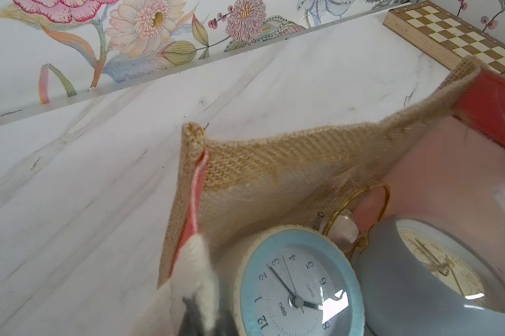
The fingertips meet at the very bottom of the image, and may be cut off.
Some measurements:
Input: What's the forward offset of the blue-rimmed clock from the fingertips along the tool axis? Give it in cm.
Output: 7.0 centimeters
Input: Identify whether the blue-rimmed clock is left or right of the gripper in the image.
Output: right
